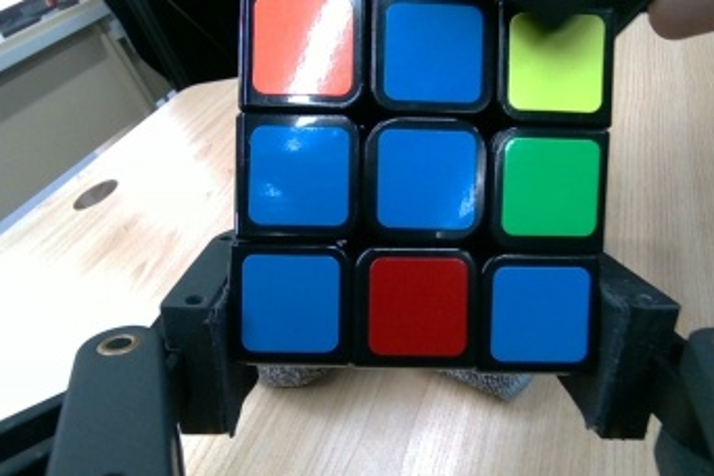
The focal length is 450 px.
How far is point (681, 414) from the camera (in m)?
0.066
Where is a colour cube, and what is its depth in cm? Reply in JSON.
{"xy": [424, 120], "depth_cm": 7.5}
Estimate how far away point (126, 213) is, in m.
0.401
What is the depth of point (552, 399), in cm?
16.8
